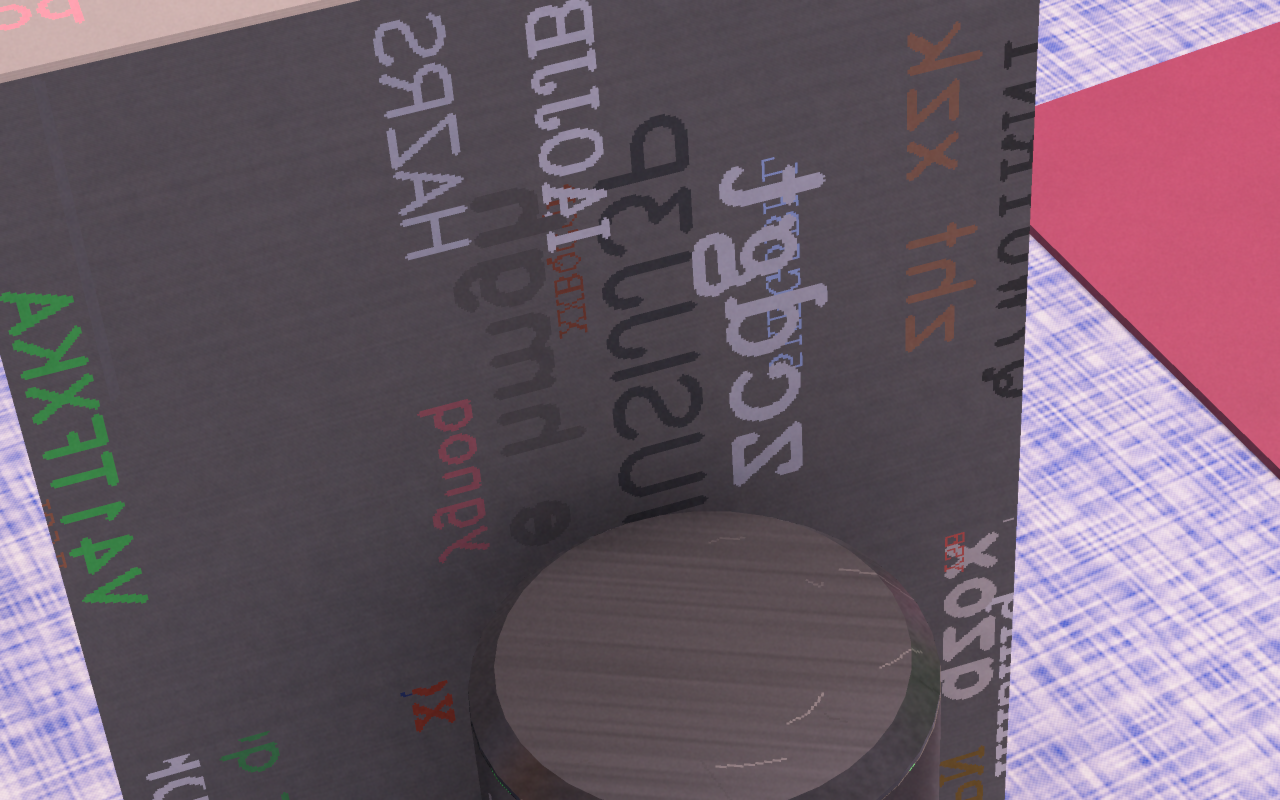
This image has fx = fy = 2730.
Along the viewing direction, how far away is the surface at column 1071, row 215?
25.3 inches.

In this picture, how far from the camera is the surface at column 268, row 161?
14.0 inches.

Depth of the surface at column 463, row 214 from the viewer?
14.7 inches.

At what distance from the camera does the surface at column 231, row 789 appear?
16.8 inches.

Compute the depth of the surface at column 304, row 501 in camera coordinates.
15.5 inches.

